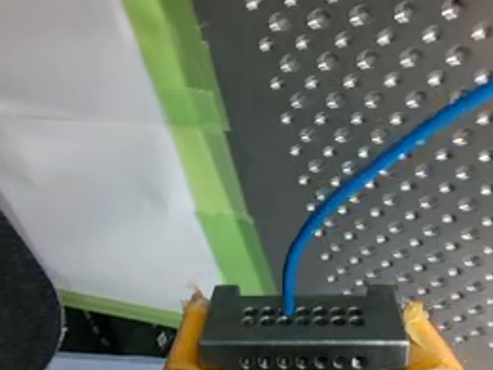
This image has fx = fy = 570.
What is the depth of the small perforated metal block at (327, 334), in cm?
11.3
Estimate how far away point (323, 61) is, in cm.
27.2
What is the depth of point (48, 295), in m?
0.521
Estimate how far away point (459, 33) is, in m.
0.237
